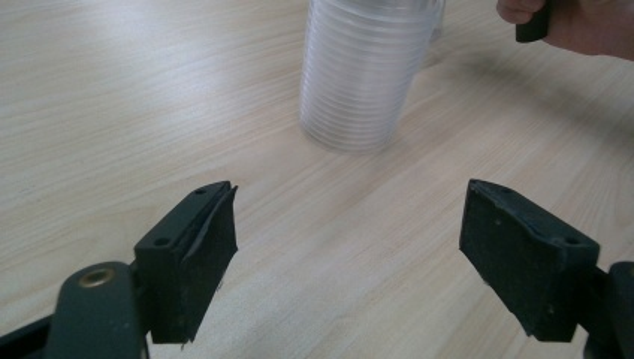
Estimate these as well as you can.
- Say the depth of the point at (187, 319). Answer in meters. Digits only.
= 0.069
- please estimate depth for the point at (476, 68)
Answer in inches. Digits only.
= 12.7
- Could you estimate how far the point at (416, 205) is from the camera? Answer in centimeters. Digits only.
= 20.2
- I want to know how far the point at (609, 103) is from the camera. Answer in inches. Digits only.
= 12.4
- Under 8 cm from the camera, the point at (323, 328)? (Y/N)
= N
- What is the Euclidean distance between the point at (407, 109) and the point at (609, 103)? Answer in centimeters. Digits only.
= 22.0
